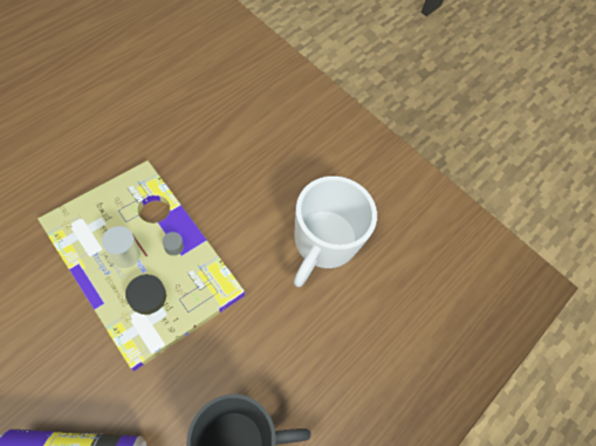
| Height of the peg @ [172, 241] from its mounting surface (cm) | 1.7 |
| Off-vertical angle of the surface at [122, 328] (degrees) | 90 |
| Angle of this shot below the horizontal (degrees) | 64 |
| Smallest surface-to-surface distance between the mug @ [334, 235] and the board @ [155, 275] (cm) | 5.6 |
